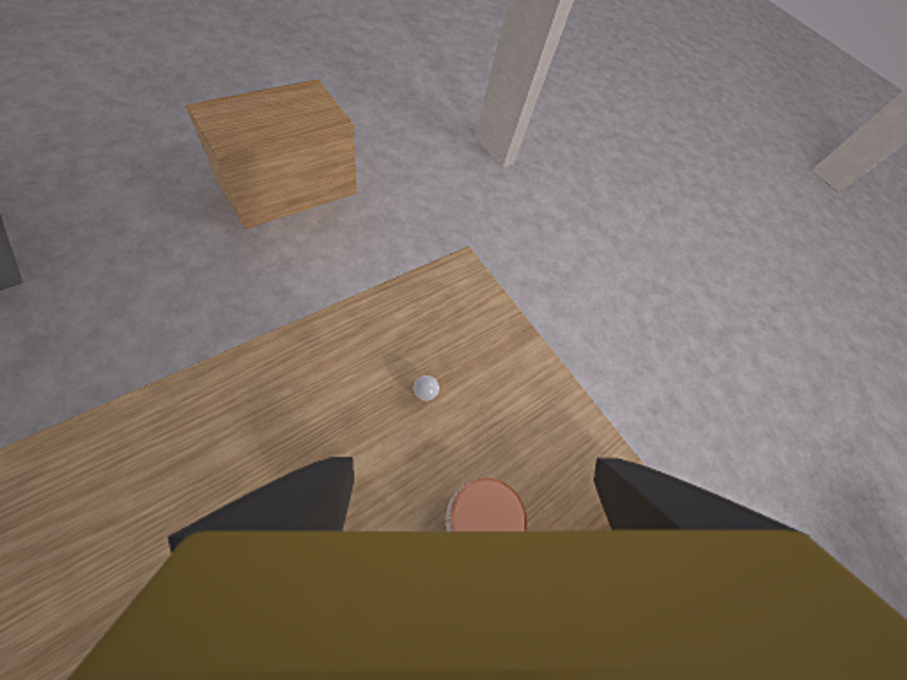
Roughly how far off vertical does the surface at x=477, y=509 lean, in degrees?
around 90 deg
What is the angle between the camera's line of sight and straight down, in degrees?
around 29 deg
